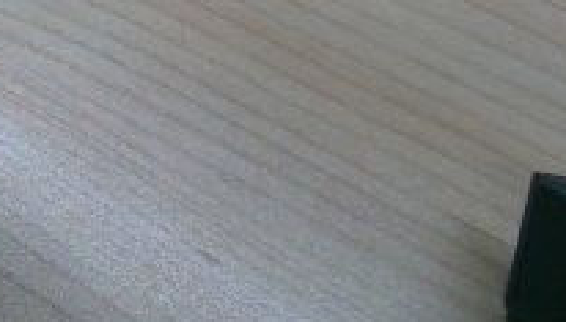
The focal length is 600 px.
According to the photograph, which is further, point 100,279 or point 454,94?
point 454,94

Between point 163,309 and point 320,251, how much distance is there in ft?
0.09

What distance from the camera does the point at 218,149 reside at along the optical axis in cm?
10.8

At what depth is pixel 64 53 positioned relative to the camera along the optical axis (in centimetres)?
11.2

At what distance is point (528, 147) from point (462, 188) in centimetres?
1.6

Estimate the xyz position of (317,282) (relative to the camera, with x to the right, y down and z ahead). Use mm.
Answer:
(5, 20, 101)

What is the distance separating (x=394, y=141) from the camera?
0.378ft

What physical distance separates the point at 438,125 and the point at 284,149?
0.097 feet

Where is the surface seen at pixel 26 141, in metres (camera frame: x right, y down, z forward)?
(-0.047, -0.003, 0.102)

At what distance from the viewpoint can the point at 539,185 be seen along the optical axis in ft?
0.28

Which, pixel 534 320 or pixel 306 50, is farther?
pixel 306 50

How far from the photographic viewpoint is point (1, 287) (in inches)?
3.58

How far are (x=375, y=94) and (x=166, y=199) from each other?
0.148 ft

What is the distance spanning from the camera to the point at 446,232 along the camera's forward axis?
0.11 metres

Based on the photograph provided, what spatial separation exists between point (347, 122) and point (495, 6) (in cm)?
4.4

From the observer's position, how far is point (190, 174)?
105 millimetres

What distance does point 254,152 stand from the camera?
0.11m

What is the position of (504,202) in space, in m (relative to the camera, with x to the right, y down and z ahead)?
(0.038, 0.007, 0.114)

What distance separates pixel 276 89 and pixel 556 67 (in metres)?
0.06

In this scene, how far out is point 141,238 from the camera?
99 millimetres

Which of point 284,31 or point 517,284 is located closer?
point 517,284
